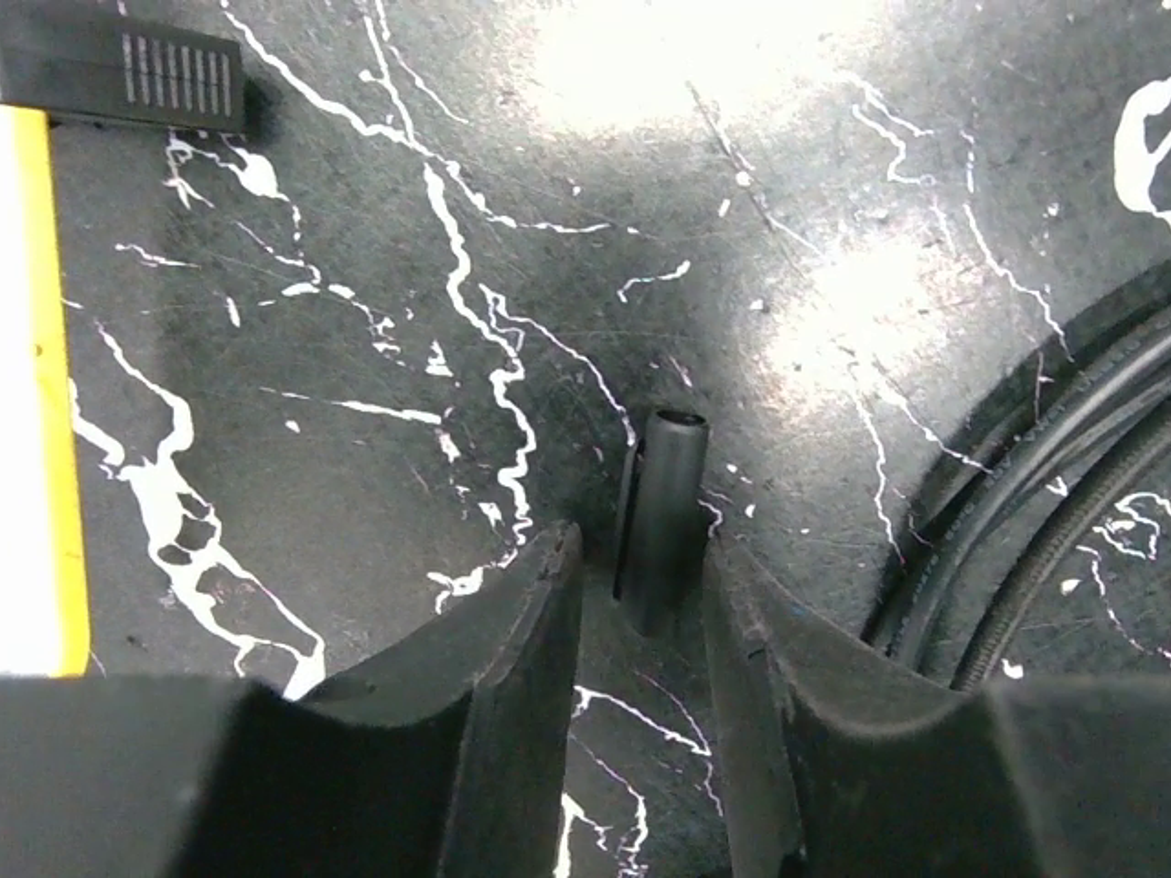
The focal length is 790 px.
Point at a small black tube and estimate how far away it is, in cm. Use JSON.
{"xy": [666, 476], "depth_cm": 13.9}
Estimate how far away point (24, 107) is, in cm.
9.8
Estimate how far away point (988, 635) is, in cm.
13.9
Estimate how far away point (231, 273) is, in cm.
13.4
